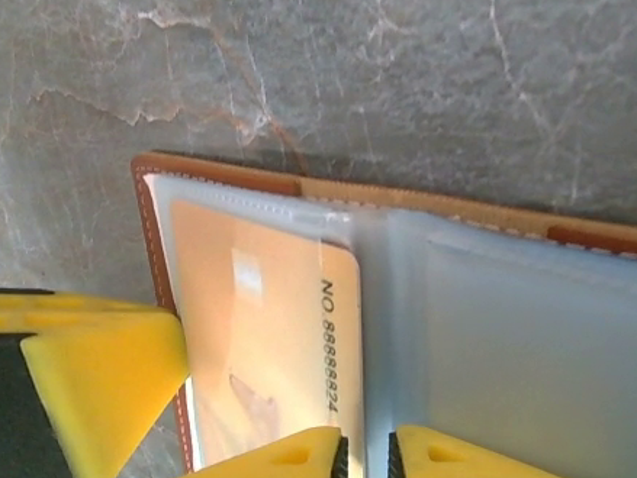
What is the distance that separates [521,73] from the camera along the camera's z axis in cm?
6.9

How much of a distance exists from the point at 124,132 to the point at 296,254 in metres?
0.067

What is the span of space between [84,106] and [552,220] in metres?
0.124

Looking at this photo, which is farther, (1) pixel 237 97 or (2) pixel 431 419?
(1) pixel 237 97

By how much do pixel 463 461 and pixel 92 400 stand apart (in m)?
0.075

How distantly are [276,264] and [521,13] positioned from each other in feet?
0.190

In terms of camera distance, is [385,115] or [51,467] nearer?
[385,115]

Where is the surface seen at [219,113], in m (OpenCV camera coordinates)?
(-0.019, -0.025, 0.113)

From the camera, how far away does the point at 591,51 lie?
0.204 feet

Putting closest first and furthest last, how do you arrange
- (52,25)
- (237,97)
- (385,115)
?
(385,115) < (237,97) < (52,25)

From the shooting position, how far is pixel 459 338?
8.0 centimetres

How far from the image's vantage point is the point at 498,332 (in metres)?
0.075

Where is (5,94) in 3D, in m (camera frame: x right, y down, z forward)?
(-0.097, -0.045, 0.184)

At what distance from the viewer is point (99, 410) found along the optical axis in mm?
116

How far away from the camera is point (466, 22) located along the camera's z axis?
0.072 meters

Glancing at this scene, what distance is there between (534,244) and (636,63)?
24mm

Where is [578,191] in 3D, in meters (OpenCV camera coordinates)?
(0.032, -0.006, 0.068)

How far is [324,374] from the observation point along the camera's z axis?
0.326 ft

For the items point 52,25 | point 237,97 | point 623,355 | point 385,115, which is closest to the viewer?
point 623,355

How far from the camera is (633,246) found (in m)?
0.063

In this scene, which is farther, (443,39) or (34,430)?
(34,430)

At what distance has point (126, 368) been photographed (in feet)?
0.405

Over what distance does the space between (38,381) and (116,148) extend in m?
0.061
